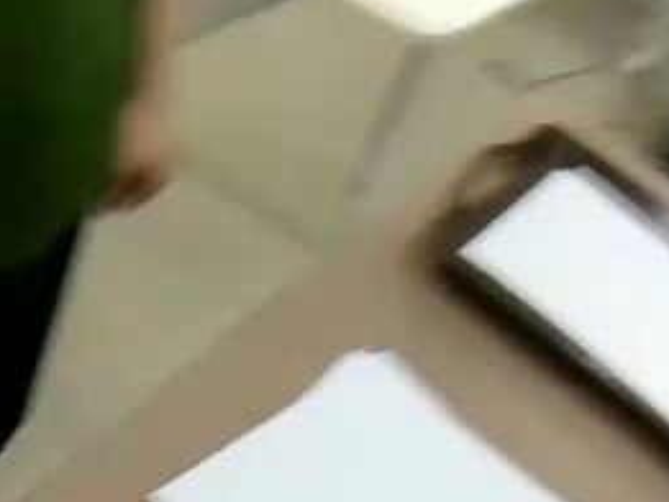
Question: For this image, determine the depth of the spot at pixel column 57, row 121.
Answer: 591 millimeters

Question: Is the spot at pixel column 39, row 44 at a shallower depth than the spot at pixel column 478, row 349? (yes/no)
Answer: yes

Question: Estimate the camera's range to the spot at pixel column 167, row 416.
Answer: 556 millimeters

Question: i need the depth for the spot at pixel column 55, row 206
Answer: 639 millimeters

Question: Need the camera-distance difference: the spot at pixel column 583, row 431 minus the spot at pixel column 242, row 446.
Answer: 110 millimeters

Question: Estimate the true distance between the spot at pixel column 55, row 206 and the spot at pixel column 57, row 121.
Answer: 74 millimeters

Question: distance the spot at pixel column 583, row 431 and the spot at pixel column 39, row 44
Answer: 464 millimeters

